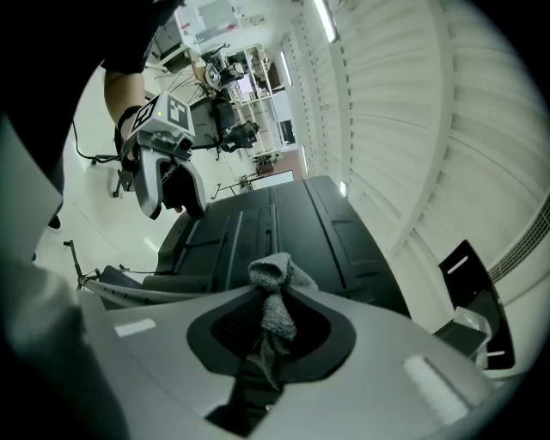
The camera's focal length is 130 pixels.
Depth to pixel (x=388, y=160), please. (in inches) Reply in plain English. The range from the camera to pixel (x=388, y=160) is 50.8 in.
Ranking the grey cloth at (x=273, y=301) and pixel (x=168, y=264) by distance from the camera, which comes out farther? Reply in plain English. Of the grey cloth at (x=273, y=301) and pixel (x=168, y=264), the more remote from the camera is pixel (x=168, y=264).
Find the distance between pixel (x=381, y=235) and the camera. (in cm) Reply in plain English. Seen from the camera, pixel (x=381, y=235) lies at a depth of 176.6 cm.
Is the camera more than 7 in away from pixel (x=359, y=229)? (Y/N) Y.
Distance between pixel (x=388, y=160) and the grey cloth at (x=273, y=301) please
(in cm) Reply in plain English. The Euclidean distance from pixel (x=388, y=160) to the grey cloth at (x=273, y=301) measures 207.4 cm.
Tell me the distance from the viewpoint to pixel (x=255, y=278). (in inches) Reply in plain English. Measured from the camera, pixel (x=255, y=278) is 4.0 in away.
